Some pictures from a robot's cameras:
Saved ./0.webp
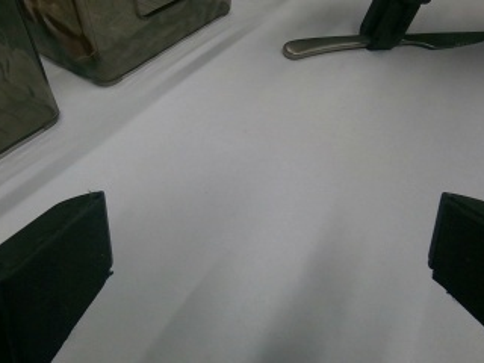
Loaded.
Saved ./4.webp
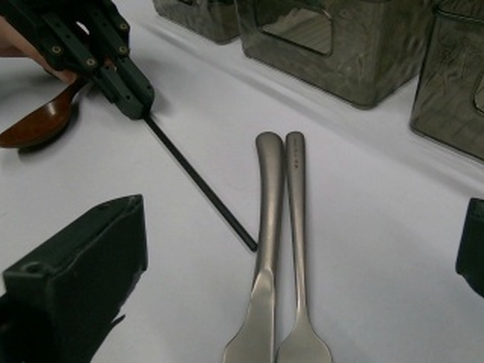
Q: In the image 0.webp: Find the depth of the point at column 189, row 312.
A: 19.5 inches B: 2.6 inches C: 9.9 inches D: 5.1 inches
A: D
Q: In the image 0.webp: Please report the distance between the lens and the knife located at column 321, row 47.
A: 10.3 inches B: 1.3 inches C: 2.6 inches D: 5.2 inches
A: A
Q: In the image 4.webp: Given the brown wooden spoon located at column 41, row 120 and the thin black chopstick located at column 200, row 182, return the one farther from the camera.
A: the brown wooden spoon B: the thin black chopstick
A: A
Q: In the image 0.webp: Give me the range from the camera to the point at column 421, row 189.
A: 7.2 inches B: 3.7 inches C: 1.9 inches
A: A
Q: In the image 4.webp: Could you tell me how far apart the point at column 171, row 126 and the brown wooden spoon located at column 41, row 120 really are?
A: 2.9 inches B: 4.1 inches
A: B
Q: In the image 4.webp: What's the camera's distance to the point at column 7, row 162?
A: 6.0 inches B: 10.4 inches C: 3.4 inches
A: B
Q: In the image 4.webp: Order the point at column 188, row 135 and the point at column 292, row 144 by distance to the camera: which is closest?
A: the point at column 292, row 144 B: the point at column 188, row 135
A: A
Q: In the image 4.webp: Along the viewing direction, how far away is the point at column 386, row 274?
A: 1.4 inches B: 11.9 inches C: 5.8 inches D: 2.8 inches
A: C
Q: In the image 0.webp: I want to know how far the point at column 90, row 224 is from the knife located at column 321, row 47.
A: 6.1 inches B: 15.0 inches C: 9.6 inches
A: C
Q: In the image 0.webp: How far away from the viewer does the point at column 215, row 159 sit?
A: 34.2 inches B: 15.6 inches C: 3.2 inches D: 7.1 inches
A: D
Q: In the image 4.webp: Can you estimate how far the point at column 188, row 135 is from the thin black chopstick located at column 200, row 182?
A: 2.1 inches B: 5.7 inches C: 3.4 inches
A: A
